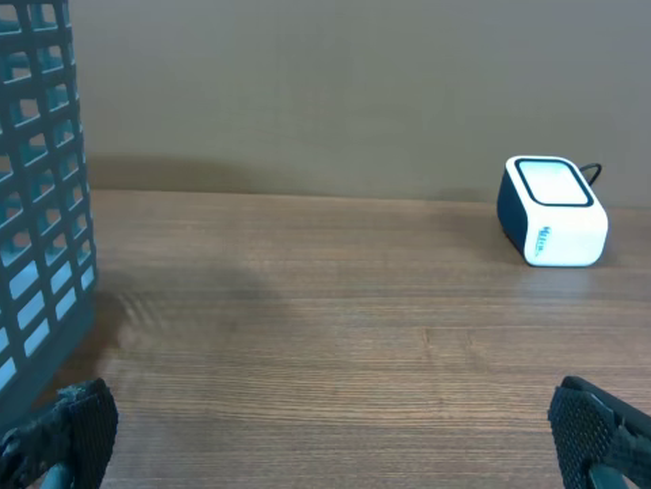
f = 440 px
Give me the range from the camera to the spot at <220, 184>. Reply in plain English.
Around 62.5 centimeters.
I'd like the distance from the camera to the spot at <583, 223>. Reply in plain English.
Roughly 45.1 centimeters from the viewpoint.
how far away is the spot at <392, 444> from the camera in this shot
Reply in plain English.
That's 28.1 centimeters.
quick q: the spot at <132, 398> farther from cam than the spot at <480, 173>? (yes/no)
No.
